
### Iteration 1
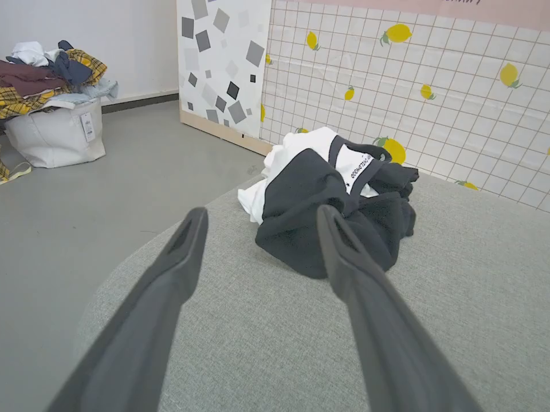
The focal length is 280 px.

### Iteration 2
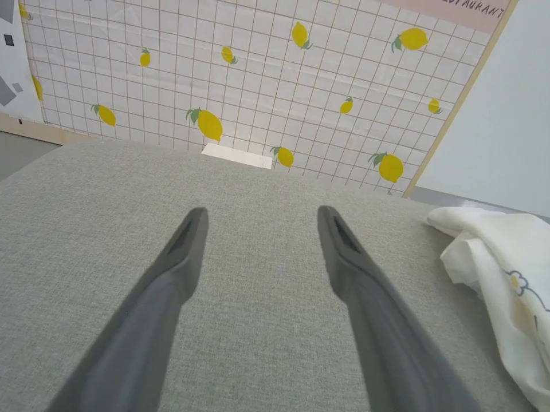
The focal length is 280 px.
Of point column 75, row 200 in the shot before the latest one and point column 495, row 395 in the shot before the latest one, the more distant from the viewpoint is point column 75, row 200 in the shot before the latest one.
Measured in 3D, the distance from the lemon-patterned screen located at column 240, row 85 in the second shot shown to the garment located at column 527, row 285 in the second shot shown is 30.0 inches.
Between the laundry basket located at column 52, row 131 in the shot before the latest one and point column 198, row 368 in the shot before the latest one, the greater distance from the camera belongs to the laundry basket located at column 52, row 131 in the shot before the latest one.
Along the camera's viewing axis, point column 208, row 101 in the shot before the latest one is 54.4 inches out.
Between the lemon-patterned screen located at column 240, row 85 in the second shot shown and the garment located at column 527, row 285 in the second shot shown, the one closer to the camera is the garment.
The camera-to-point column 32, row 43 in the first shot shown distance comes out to 37.4 inches.
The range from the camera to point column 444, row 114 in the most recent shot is 32.2 inches.
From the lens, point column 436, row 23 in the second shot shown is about 27.4 inches away.
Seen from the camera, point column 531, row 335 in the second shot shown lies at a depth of 8.5 inches.
